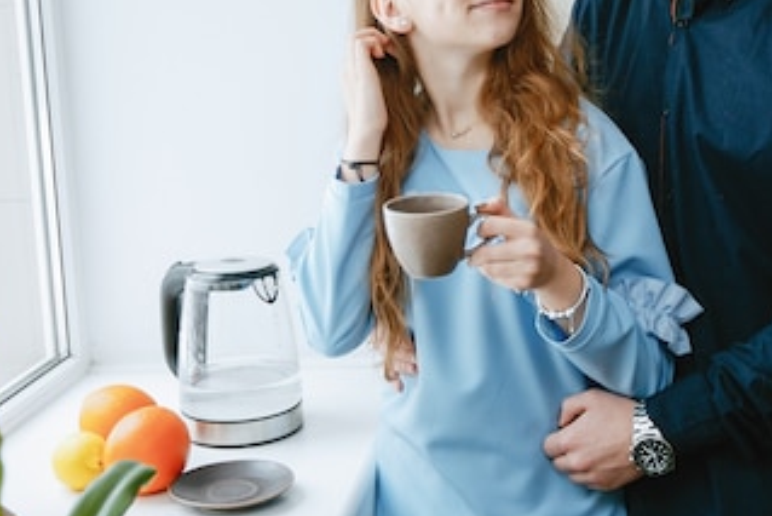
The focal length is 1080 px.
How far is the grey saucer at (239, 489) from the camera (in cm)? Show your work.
Edges: (170, 492), (294, 479)
True size ≈ 15.8 cm
Size in pixels = √((294 - 170)² + (492 - 479)²) = 125 px
Distance from the camera = focal length × true size / size in pixels = 1080 × 15.8 / 125 = 136.5 cm
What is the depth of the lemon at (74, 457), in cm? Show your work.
Edges: (78, 430), (78, 492)
True size ≈ 8.1 cm
Size in pixels = 492 - 430 = 62 px
Distance from the camera = focal length × true size / size in pixels = 1080 × 8.1 / 62 = 141.1 cm
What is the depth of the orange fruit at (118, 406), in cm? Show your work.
Edges: (79, 429), (140, 388)
True size ≈ 10.2 cm
Size in pixels = √((140 - 79)² + (429 - 388)²) = 73 px
Distance from the camera = focal length × true size / size in pixels = 1080 × 10.2 / 73 = 150.9 cm
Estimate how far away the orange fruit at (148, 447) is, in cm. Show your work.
Edges: (188, 429), (139, 493)
True size ≈ 10.2 cm
Size in pixels = √((188 - 139)² + (493 - 429)²) = 81 px
Distance from the camera = focal length × true size / size in pixels = 1080 × 10.2 / 81 = 136.0 cm
